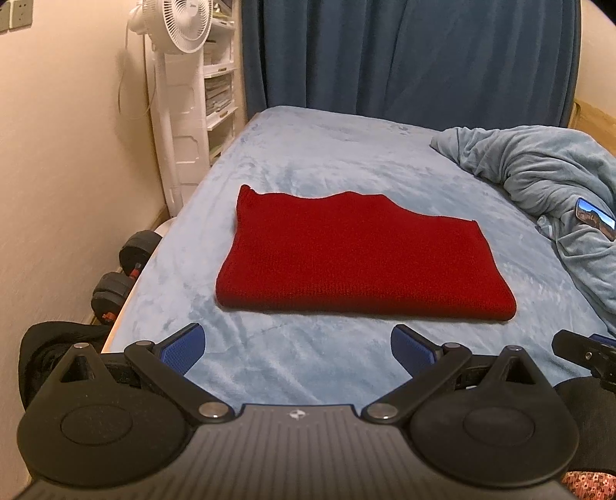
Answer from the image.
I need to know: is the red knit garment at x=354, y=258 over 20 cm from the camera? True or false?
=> true
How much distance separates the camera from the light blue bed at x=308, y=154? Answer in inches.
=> approximately 34.5 in
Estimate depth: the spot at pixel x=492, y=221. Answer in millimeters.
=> approximately 663 mm
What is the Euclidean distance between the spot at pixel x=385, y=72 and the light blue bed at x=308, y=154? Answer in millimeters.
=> approximately 852 mm
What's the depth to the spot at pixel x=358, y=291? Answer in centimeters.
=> approximately 39.3 cm
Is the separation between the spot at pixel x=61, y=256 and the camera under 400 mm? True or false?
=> false
